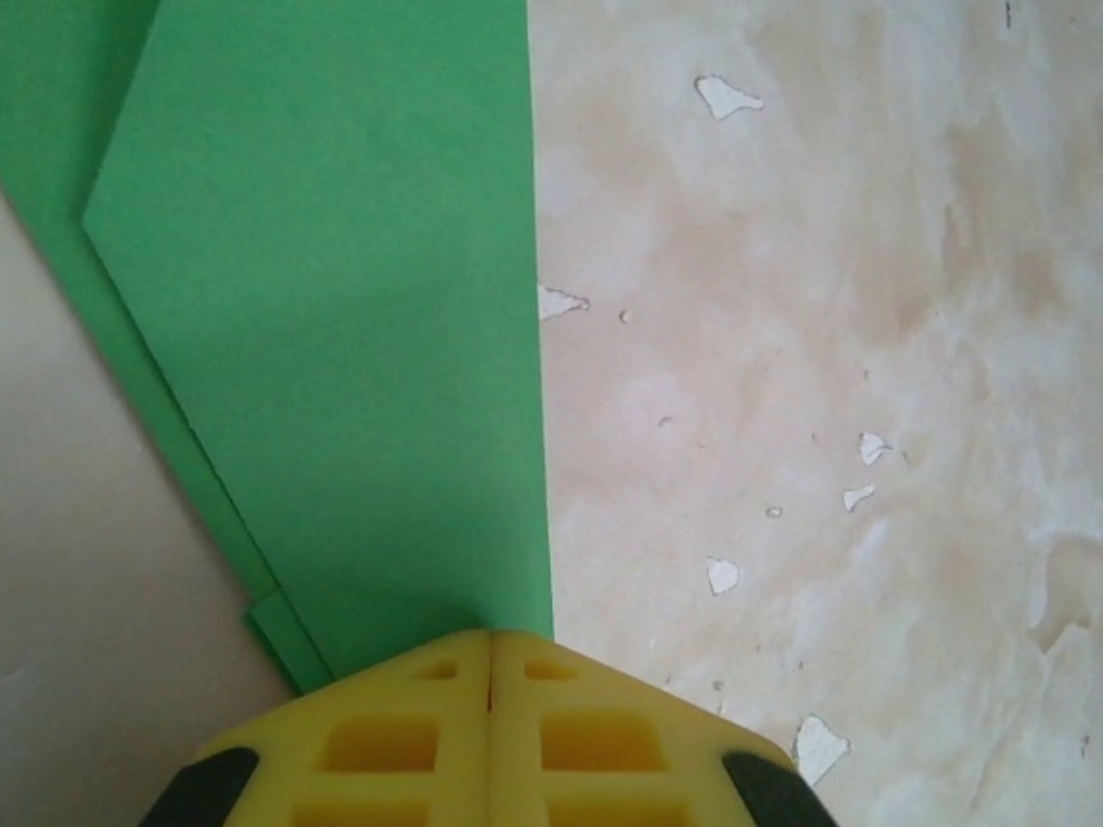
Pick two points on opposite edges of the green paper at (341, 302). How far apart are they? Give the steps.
Real span ≈ 4.6 cm
Opposite edges: (130, 311), (533, 295)
Span in pixels = √((533 − 130)² + (311 − 295)²) = 403 px
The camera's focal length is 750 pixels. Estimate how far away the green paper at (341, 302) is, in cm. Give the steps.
Distance from the camera = focal length × real span ÷ span in pixels = 750 × 4.6 ÷ 403 = 8.6 cm
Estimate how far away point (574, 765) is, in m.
0.073
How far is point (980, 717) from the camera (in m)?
0.166
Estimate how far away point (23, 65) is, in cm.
6.8
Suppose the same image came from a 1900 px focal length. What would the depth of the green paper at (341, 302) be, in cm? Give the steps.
Distance from the camera = focal length × real span ÷ span in pixels = 1900 × 4.6 ÷ 403 = 21.7 cm
